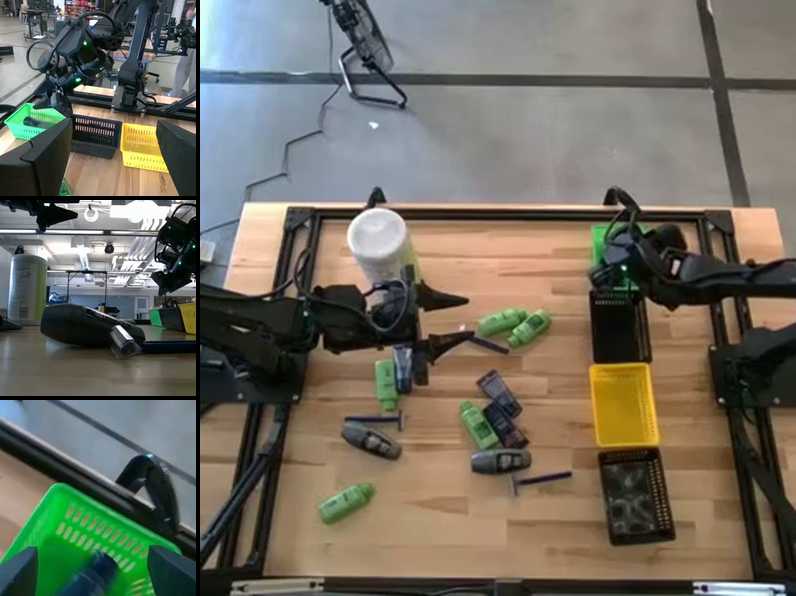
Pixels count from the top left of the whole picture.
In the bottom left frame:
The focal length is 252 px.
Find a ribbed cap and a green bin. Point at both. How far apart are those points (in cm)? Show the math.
Ribbed cap: pixel (104, 565), depth ≈ 19.7 cm
Green bin: pixel (87, 523), depth ≈ 20.1 cm
Difference across the image ≈ 3.6 cm
Depth difference = 20.1 - 19.7 = 0.4 cm
Distance = sqrt(difference across the image^2 + depth difference^2) = sqrt(3.6^2 + 0.4^2) = 3.6 cm
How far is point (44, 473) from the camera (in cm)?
27.0
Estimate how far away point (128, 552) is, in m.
0.206
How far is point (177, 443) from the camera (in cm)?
194.6
